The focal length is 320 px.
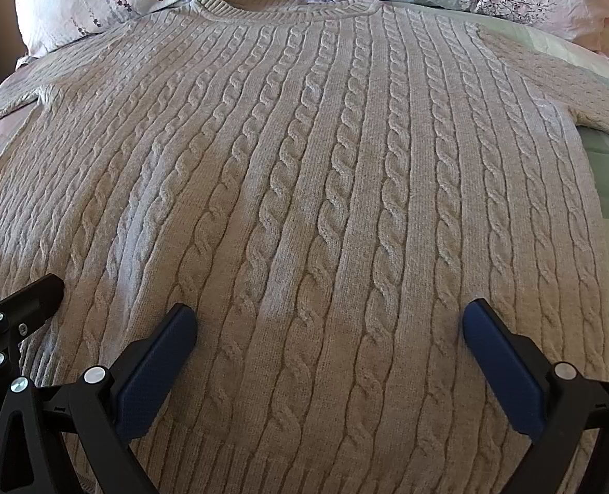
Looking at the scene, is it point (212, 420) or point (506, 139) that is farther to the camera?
point (506, 139)

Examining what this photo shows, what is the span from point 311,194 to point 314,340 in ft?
0.207

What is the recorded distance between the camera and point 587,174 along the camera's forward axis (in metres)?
0.132

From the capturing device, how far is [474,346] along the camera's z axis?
0.314 ft

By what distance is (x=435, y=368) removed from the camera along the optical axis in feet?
0.331

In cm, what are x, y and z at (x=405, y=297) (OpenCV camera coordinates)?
(3.7, 1.9, 11.4)

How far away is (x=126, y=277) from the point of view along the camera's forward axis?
0.121 m

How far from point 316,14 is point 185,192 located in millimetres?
260

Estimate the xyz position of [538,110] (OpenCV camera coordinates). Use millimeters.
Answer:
(163, -93, 163)

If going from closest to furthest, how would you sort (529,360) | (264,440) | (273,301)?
1. (529,360)
2. (264,440)
3. (273,301)

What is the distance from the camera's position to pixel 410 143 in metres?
0.152

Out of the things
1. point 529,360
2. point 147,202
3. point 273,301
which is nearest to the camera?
point 529,360

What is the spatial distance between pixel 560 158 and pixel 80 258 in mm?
270

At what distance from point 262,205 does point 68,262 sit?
0.103 m

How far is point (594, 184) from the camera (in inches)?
5.06

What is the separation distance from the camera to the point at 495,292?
0.365 ft

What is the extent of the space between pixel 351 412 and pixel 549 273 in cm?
10.4

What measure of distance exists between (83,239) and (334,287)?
0.125 metres

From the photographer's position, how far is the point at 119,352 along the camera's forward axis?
106 mm

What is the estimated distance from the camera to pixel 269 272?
12.3cm

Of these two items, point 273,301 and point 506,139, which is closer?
point 273,301

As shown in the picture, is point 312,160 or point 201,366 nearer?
point 201,366

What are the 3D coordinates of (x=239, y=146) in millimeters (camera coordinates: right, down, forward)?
(-34, -51, 156)
